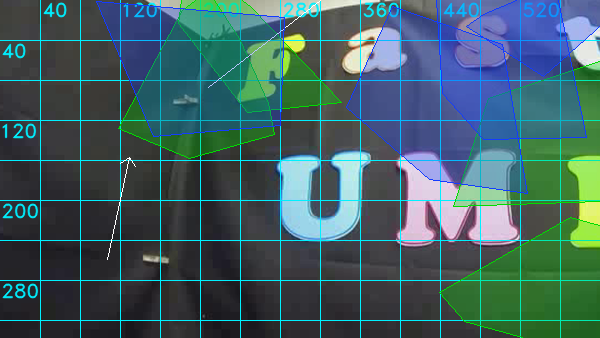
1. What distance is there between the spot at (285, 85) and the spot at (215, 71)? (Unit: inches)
22 inches
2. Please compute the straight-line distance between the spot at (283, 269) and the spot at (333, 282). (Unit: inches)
7 inches
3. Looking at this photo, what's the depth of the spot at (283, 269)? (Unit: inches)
45 inches
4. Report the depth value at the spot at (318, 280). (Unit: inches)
42 inches
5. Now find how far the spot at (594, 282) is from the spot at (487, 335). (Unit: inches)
14 inches
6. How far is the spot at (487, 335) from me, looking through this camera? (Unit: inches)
30 inches
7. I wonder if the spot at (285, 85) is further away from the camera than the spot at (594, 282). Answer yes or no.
Yes
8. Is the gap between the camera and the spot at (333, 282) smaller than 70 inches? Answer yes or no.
Yes
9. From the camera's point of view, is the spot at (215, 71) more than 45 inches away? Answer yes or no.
Yes
